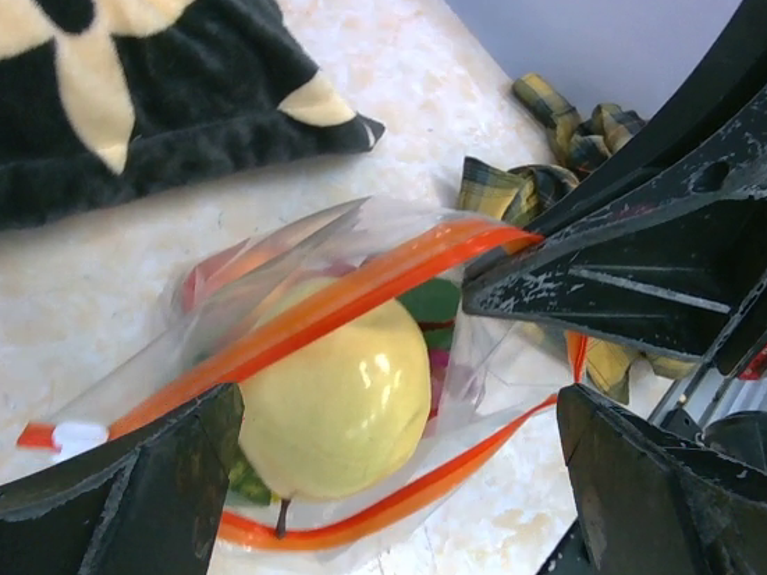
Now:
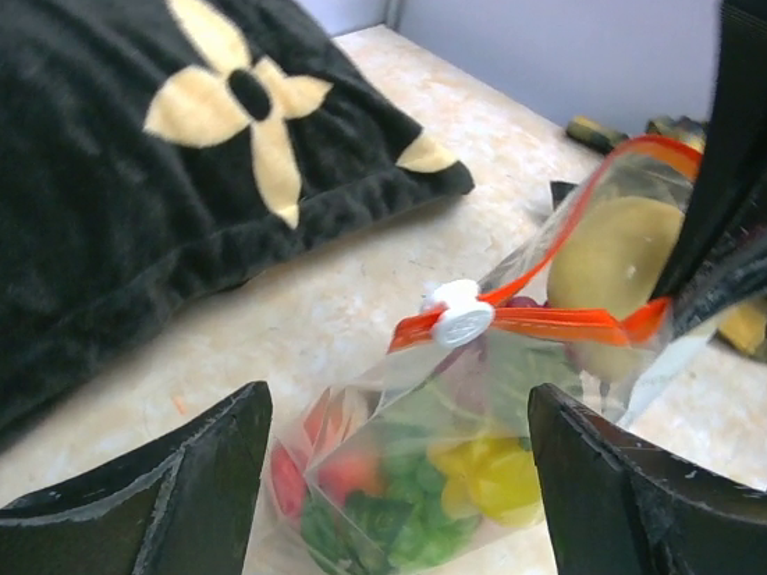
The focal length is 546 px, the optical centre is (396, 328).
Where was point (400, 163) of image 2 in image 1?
[282, 107]
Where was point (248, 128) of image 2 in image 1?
[51, 43]
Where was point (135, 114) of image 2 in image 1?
out of view
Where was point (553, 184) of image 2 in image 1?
[467, 159]
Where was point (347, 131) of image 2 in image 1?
[208, 62]
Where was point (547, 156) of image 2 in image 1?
[482, 113]
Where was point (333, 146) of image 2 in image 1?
[186, 78]
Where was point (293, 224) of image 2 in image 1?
[117, 169]
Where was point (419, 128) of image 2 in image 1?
[315, 69]
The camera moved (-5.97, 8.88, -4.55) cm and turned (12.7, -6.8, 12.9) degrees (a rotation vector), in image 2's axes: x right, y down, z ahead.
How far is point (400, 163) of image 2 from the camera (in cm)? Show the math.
In image 1: (282, 107)
Lens distortion: small
Corrected for the turn = (282, 107) rotated by (-12.7, 6.8, -12.9) degrees = (323, 262)
Disparity in y = 262 - 163 = 99 px
Pixels from centre = 262 - 328 = -66 px
Depth = (focal length * move down - pixels from centre * move ahead) / disparity = (546 * 8.88 - (-66) * (-4.55)) / 99 = (4848.48 - 300.3) / 99 = 4548.18 / 99 = 45.9 cm
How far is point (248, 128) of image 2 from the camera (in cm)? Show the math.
In image 1: (51, 43)
Lens distortion: small
Corrected for the turn = (51, 43) rotated by (-12.7, 6.8, -12.9) degrees = (120, 259)
Disparity in y = 259 - 128 = 131 px
Pixels from centre = 259 - 328 = -69 px
Depth = (focal length * move down - pixels from centre * move ahead) / disparity = (546 * 8.88 - (-69) * (-4.55)) / 131 = (4848.48 - 313.95) / 131 = 4534.53 / 131 = 34.6 cm
